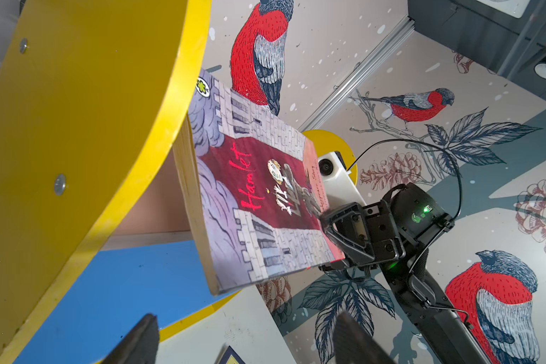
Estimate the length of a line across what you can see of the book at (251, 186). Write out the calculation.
True size ≈ 12.8 cm
Edge pixels: (224, 85), (276, 276)
Apparent size = √((276 - 224)² + (276 - 85)²) = 198 px
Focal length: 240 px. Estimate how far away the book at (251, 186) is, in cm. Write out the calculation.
Distance from the camera = focal length · true size / apparent size = 240 · 12.8 / 198 = 15.5 cm
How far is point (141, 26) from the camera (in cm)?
10.0
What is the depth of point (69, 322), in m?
0.309
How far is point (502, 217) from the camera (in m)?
0.591
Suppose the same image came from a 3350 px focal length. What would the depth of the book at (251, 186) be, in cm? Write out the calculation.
Distance from the camera = focal length · true size / apparent size = 3350 · 12.8 / 198 = 216.6 cm
